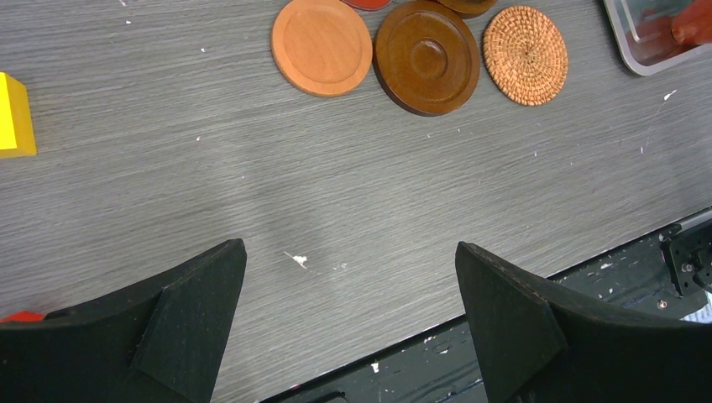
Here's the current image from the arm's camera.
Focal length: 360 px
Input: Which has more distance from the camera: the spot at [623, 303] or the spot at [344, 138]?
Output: the spot at [623, 303]
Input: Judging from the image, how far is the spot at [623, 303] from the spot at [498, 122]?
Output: 25.5 cm
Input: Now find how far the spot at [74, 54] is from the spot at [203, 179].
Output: 12.8 cm
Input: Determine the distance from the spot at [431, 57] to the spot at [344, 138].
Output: 11.9 cm
